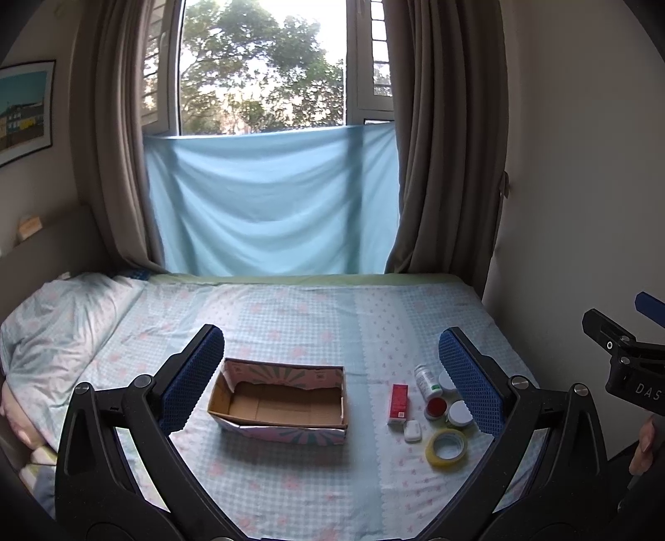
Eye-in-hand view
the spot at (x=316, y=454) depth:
17.8 inches
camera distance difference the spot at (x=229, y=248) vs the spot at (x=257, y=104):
10.7 inches
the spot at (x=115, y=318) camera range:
29.0 inches
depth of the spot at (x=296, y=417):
21.2 inches
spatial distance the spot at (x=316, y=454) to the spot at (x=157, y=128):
58.1 inches
